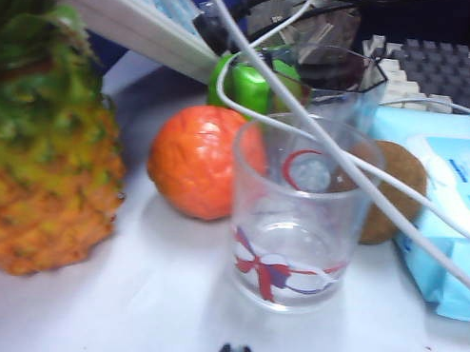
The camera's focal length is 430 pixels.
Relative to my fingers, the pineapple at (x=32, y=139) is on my left.
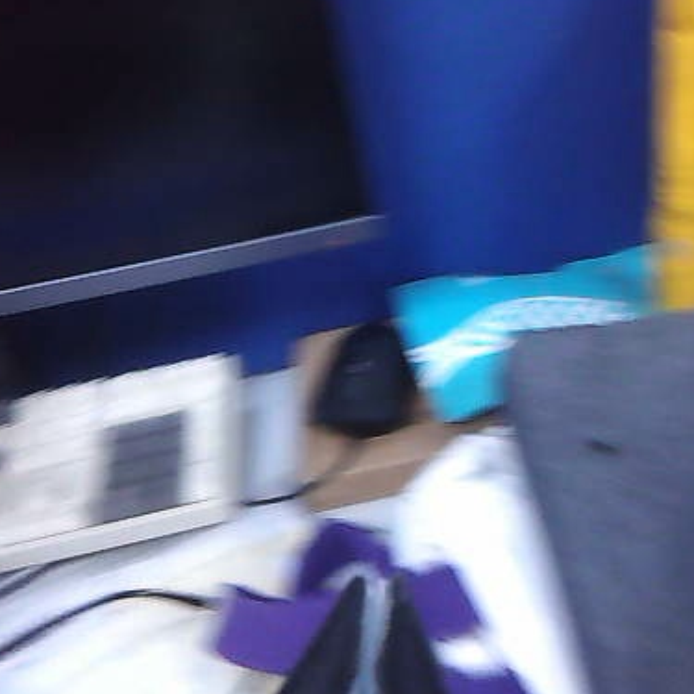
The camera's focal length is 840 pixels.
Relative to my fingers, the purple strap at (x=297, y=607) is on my left.
